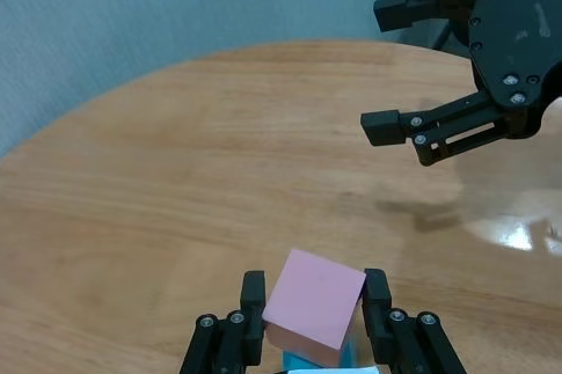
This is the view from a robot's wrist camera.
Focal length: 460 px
> How much jaw opening does the small matte pink cube require in centimetres? Roughly is fine.
3
> What distance separates the small matte pink cube from the camera in centimetres? Roughly is fine.
16
